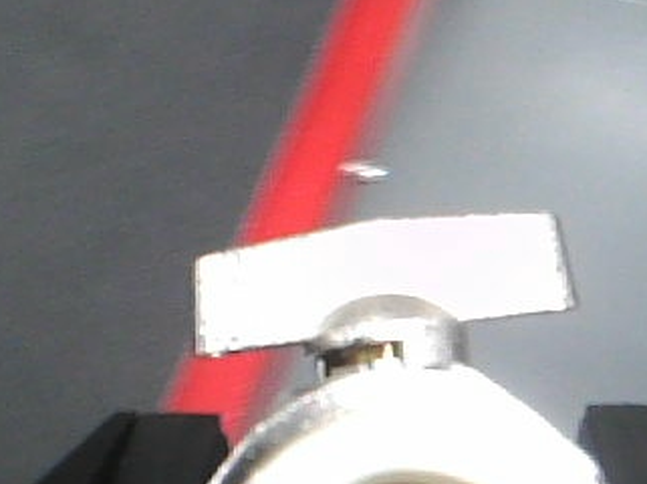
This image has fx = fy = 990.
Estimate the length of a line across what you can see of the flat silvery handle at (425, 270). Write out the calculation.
Physical span ≈ 5.4 cm
Edges: (196, 300), (563, 253)
Apparent span = √((563 − 196)² + (300 − 253)²) = 370 px
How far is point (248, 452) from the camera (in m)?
0.10
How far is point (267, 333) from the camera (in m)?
0.12
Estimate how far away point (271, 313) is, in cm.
12.8
